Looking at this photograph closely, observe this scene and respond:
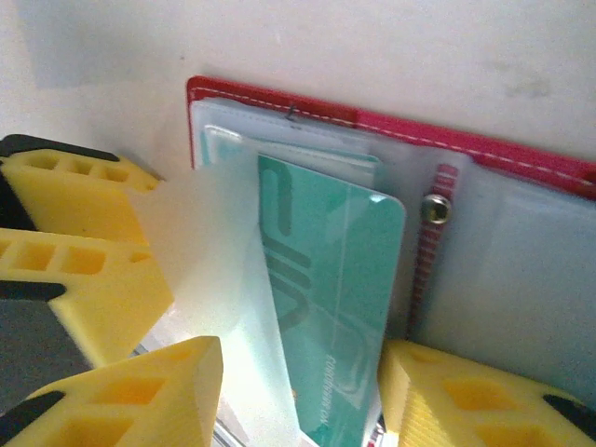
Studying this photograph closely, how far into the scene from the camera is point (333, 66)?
8.2 cm

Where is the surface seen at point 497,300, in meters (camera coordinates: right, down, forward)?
(0.042, 0.016, 0.076)

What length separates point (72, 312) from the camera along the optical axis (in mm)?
92

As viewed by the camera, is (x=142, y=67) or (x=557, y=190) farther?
(x=142, y=67)

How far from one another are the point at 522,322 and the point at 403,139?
0.045 metres

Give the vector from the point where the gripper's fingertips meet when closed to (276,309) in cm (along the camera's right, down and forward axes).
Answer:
(-0.7, -0.8, 1.4)

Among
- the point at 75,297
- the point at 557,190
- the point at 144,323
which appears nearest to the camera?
the point at 557,190

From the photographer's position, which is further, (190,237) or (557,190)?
(190,237)

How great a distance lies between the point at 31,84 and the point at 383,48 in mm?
220

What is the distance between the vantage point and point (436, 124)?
0.237 feet

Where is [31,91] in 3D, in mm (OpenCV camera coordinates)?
(-155, -77, 212)

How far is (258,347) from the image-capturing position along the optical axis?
0.370 feet

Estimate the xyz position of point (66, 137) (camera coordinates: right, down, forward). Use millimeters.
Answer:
(-128, -48, 202)

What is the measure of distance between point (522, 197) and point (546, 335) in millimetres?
29

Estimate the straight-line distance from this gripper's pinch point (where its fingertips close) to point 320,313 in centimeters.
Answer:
1.1

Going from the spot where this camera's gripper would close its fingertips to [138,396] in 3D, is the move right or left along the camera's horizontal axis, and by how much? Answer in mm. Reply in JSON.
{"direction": "left", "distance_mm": 33}

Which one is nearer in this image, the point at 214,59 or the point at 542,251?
the point at 542,251

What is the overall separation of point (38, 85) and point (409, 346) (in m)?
0.232

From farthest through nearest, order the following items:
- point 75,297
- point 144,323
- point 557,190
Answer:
point 144,323 → point 75,297 → point 557,190

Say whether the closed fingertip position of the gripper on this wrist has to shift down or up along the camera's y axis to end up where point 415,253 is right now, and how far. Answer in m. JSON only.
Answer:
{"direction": "up", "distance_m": 0.027}

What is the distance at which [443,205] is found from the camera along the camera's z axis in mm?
75

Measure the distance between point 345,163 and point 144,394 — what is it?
63 millimetres

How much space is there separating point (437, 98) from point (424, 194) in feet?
0.063

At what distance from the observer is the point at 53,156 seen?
0.450ft

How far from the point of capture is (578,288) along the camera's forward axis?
0.066 m

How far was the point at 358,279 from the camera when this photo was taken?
84mm

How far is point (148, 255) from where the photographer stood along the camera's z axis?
0.371 ft
